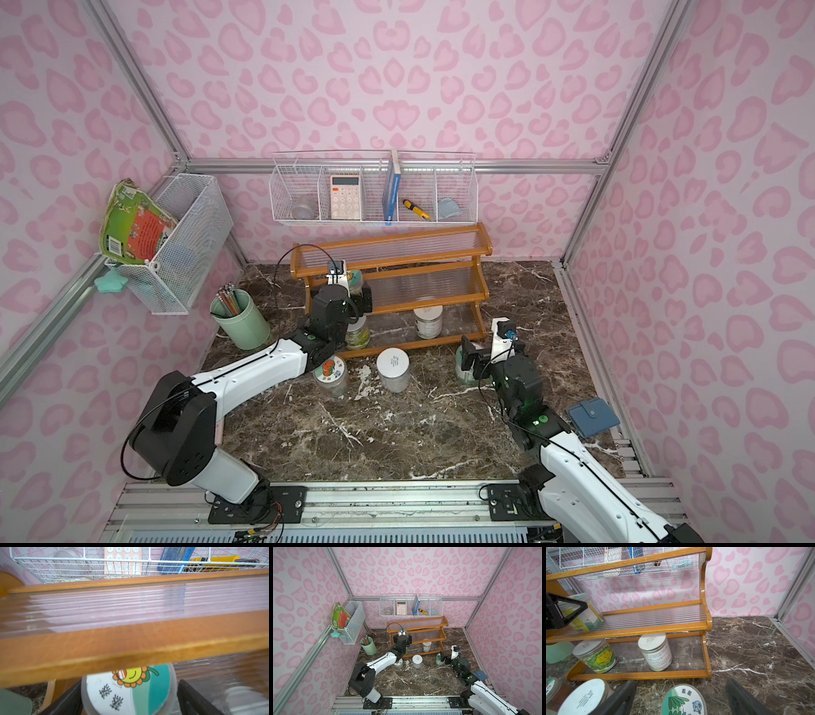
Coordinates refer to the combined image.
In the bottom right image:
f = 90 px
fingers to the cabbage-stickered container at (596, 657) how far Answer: about 33.8 cm
